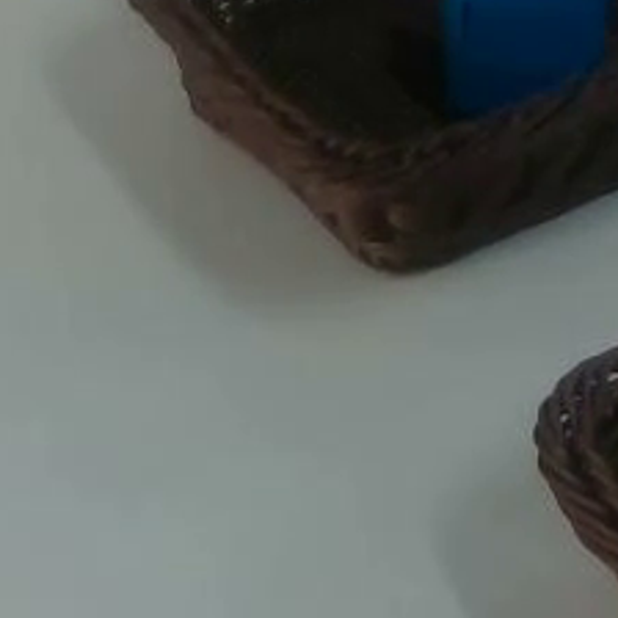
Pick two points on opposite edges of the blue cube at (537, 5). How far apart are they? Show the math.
Real size ≈ 5.4 cm
Opposite edges: (445, 11), (607, 1)
Size in pixels = √((607 − 445)² + (11 − 1)²) = 162 px
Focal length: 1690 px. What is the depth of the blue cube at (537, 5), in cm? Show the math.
Depth = focal length × real size / size in pixels = 1690 × 5.4 / 162 = 56.3 cm
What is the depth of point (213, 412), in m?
0.549
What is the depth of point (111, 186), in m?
0.628
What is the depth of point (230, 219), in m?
0.612
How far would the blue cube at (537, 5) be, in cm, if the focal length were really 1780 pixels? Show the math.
Depth = focal length × real size / size in pixels = 1780 × 5.4 / 162 = 59.3 cm
